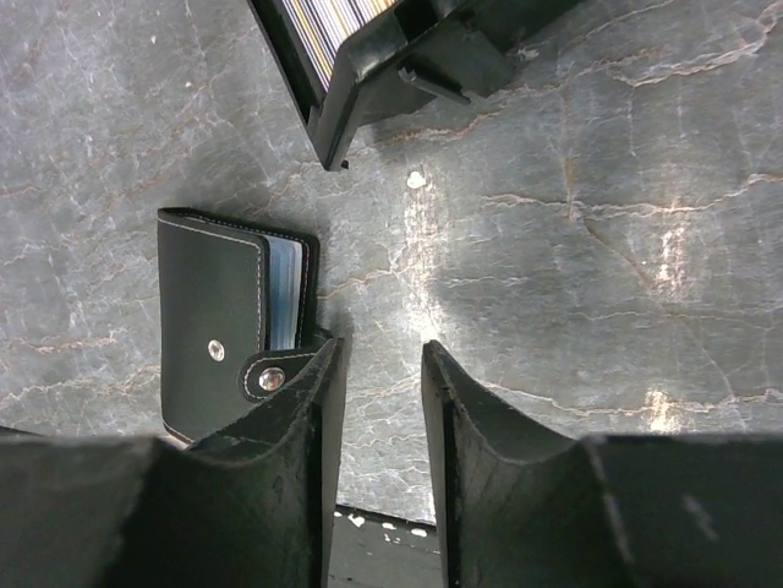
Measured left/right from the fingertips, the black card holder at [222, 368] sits 6.8 centimeters left.
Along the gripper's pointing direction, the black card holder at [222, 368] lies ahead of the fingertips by 2.3 centimeters.
